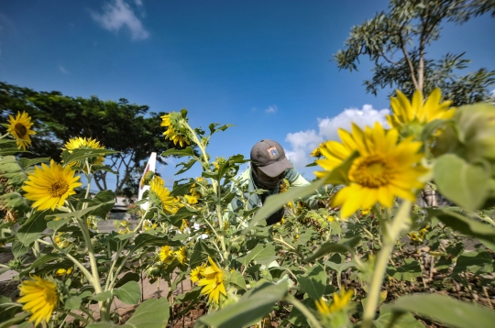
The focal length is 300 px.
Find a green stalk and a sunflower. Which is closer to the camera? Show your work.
Green stalk: at (93, 256), depth ~ 71.1 cm
Sunflower: at (373, 168), depth ~ 42.4 cm
Compare the depths: 42.4 < 71.1
Closer to the camera: sunflower
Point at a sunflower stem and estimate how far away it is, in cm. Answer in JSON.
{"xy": [214, 191], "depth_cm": 91.1}
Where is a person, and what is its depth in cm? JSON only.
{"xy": [268, 179], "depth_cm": 151.2}
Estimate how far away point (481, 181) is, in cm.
35.4
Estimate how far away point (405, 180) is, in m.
0.409
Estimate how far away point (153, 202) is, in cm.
90.0
